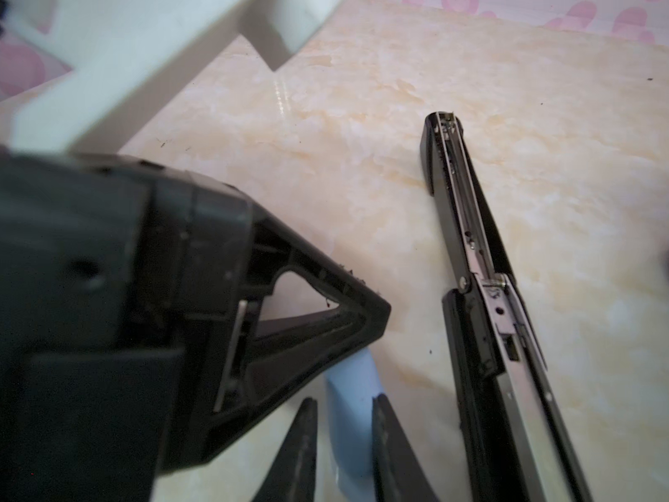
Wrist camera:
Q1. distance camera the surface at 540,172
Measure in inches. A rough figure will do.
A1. 8in

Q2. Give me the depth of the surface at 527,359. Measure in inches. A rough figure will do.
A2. 4in

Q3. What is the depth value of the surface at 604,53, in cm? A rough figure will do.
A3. 31cm

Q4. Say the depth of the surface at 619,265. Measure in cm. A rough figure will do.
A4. 16cm

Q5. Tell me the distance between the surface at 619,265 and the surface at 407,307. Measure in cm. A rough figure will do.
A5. 13cm

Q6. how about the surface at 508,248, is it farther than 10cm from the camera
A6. yes

